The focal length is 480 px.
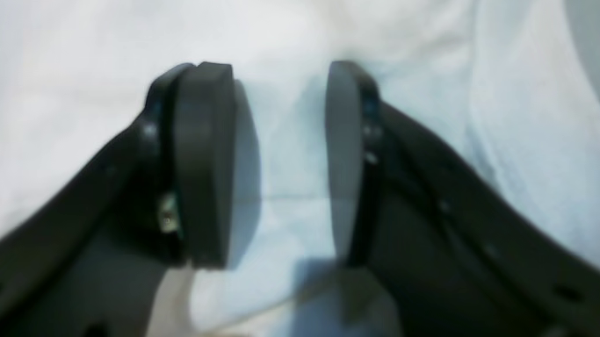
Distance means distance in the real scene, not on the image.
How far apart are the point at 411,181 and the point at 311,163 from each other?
39 mm

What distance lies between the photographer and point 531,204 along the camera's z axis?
110 millimetres

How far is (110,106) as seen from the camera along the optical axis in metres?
0.135

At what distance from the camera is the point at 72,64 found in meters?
0.134

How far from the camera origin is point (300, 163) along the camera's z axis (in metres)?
0.116

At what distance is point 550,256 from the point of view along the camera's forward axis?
64mm

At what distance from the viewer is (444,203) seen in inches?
2.87

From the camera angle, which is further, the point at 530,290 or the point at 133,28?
the point at 133,28

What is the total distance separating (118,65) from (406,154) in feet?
0.296

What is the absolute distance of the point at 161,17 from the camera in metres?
0.132

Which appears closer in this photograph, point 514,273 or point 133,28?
point 514,273

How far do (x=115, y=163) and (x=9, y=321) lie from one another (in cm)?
3.4

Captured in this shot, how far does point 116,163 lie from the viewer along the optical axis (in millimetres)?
84

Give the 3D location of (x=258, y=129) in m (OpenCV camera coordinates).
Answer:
(-0.010, -0.010, 0.117)

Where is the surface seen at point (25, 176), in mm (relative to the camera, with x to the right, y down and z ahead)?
(-78, 2, 138)

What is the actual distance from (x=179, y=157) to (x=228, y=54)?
0.050 m

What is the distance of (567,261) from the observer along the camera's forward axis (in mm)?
63

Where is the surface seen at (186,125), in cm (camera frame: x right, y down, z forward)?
(-2.1, -0.8, 9.0)
